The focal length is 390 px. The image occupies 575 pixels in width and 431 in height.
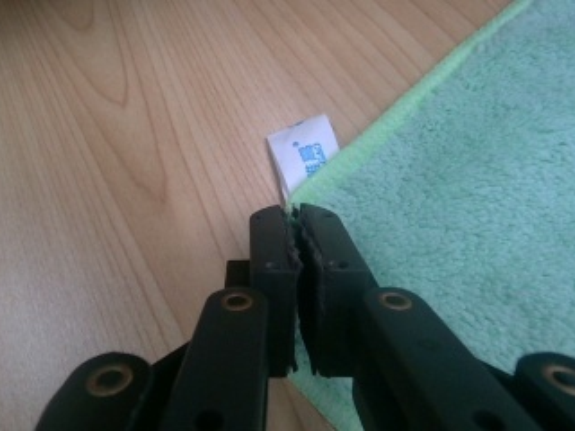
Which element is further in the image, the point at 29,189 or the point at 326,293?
the point at 29,189

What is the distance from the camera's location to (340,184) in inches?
4.23

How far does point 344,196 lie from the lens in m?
0.106

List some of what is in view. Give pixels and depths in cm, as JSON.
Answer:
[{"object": "small white label", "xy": [304, 160], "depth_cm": 10.8}]

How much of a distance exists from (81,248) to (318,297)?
7.7 centimetres

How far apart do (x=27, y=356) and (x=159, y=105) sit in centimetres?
8.7

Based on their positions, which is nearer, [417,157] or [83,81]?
[417,157]

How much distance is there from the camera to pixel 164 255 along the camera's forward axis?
113 millimetres

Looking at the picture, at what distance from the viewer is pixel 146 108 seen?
13.1cm

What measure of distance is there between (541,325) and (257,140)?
0.297ft

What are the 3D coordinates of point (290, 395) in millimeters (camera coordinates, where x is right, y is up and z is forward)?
(0, -39, 85)

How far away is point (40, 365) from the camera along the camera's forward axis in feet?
0.330

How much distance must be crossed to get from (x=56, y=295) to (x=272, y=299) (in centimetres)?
7.1

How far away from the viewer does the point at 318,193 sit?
106 millimetres

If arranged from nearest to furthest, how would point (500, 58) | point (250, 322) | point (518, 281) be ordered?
1. point (250, 322)
2. point (518, 281)
3. point (500, 58)

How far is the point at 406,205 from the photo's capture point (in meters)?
0.102

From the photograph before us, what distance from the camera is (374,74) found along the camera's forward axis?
0.140 metres

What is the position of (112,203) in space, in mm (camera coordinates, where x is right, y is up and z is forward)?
(-55, 4, 118)
